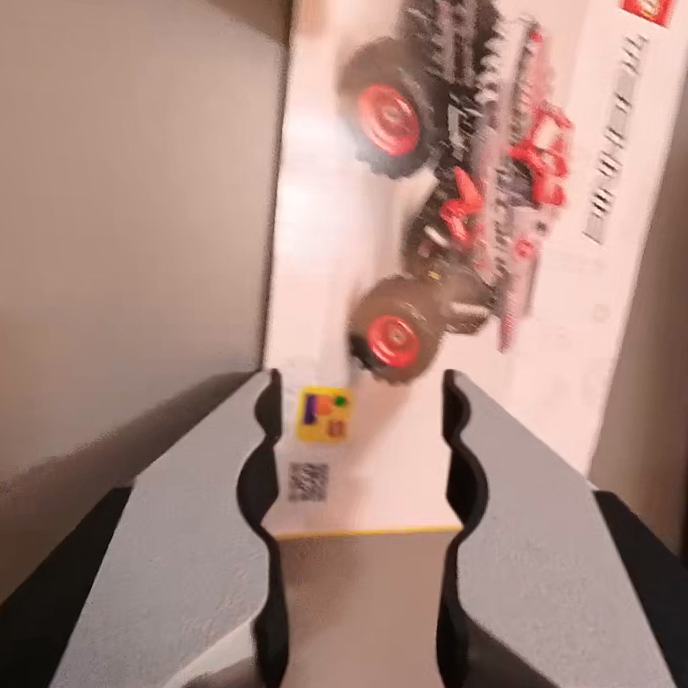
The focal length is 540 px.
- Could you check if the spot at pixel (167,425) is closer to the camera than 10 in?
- Yes
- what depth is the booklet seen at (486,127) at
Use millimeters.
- 170 mm
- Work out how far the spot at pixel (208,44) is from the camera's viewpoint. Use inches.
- 5.7 in
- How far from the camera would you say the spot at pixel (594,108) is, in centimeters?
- 18.2 cm
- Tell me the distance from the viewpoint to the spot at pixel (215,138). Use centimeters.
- 14.8 cm
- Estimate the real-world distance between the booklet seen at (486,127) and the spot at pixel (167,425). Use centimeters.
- 12.7 cm
